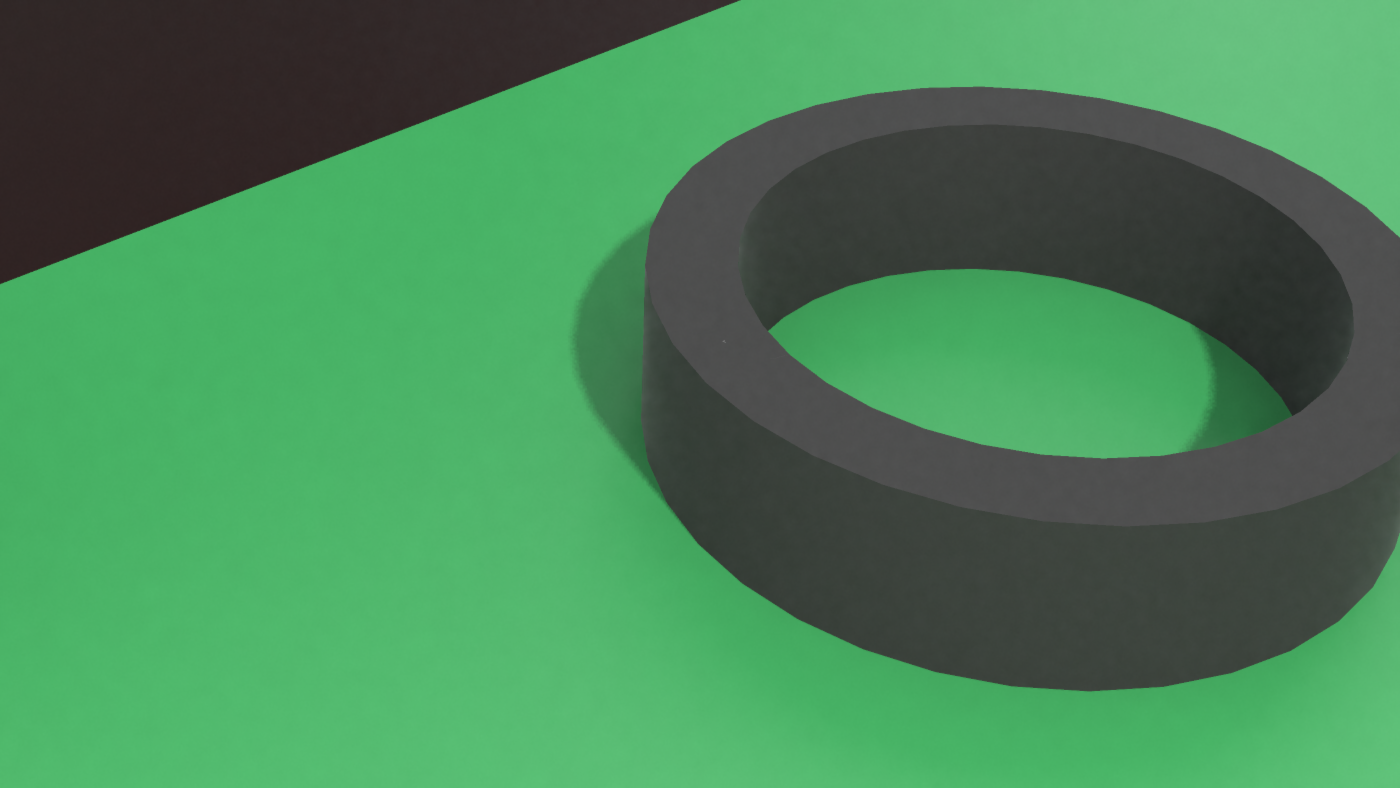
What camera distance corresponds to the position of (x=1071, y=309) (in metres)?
0.280

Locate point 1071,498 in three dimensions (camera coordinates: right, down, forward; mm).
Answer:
(39, 11, 207)

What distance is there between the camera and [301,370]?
0.261m

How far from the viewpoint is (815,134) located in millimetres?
269

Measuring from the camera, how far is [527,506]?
0.240m

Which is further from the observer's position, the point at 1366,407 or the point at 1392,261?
the point at 1392,261

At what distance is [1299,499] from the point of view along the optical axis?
0.683 feet

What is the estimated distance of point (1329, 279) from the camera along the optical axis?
248mm

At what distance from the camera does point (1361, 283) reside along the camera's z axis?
0.799 feet

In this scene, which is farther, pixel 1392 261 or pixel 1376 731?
pixel 1392 261

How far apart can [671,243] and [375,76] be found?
1.638 ft

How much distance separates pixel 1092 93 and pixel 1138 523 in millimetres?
148

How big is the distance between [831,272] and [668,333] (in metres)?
0.056

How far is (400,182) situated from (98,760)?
122 millimetres

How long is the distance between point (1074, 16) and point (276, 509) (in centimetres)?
19.1

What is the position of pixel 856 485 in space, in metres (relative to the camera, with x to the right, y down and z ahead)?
(0.017, 0.010, 0.210)

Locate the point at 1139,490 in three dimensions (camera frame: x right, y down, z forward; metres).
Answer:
(0.047, 0.010, 0.208)

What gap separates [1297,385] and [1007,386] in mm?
38

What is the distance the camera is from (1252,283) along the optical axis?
0.266 m

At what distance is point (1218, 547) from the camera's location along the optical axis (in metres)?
0.207
